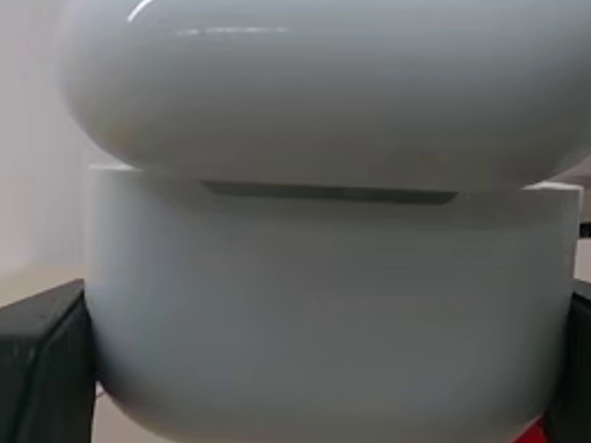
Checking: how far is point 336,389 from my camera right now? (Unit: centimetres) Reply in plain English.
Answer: Around 9.1 cm.
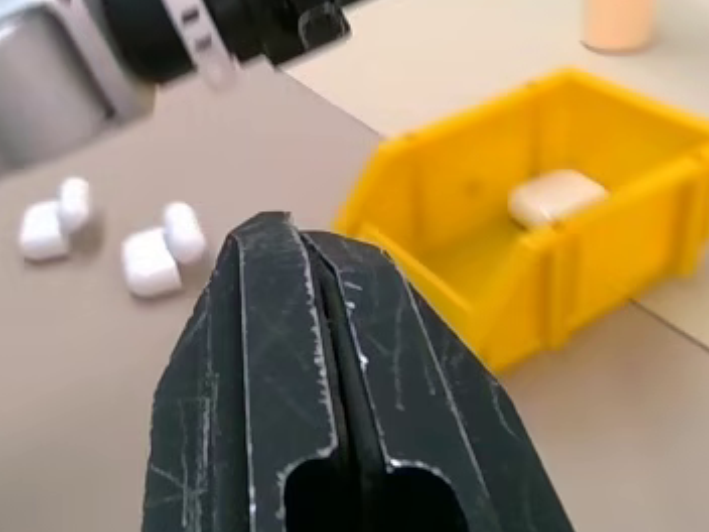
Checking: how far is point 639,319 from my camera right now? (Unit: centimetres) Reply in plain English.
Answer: Around 41.0 cm.
